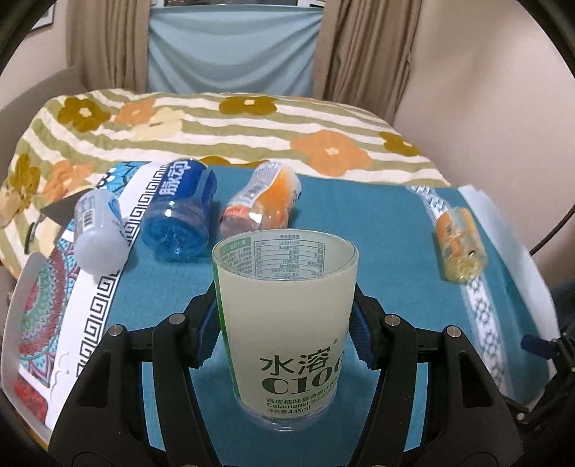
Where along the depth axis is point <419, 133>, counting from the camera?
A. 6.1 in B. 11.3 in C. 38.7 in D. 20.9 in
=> C
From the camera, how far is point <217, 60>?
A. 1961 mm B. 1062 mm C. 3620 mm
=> B
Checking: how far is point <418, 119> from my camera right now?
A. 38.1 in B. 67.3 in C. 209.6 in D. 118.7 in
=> A
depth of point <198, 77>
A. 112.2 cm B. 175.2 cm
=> A
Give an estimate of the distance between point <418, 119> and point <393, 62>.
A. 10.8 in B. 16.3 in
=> B
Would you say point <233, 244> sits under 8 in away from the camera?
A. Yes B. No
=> A
